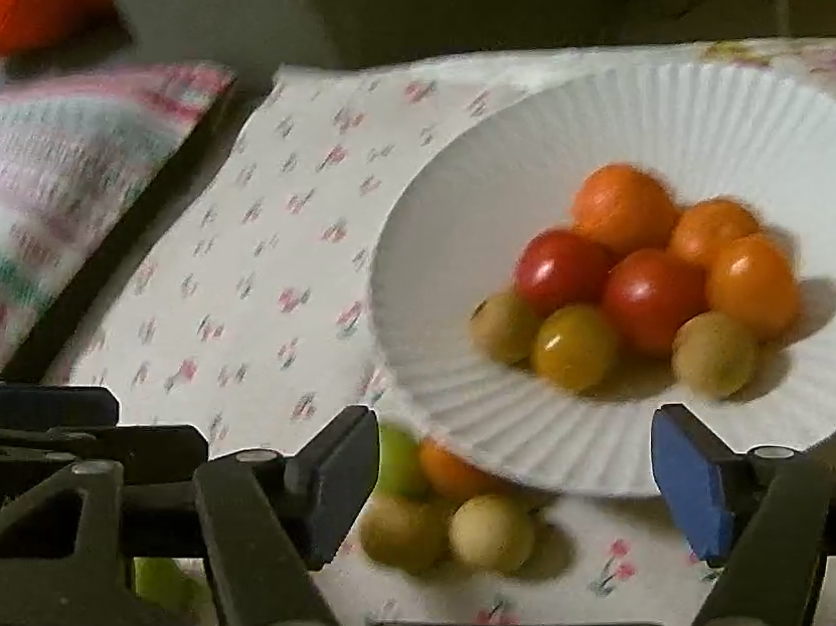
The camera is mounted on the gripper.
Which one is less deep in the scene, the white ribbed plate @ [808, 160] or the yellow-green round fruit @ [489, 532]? The yellow-green round fruit.
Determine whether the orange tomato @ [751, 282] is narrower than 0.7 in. No.
